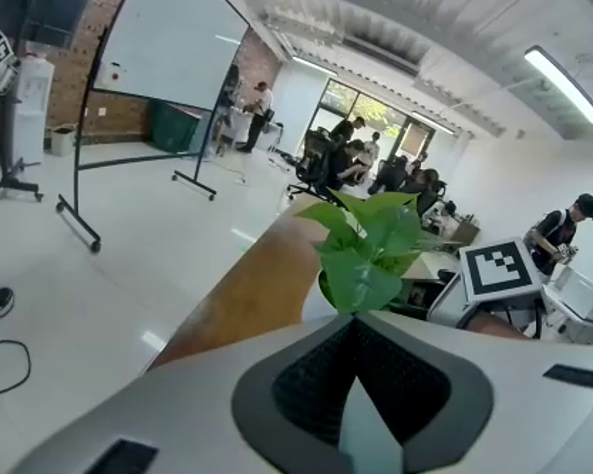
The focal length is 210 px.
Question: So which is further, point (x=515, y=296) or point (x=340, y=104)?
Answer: point (x=340, y=104)

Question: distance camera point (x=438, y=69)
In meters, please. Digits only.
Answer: 2.35

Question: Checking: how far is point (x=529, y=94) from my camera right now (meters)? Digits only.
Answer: 1.38

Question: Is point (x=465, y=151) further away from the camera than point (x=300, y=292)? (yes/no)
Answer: Yes

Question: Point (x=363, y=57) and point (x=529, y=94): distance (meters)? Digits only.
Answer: 2.78

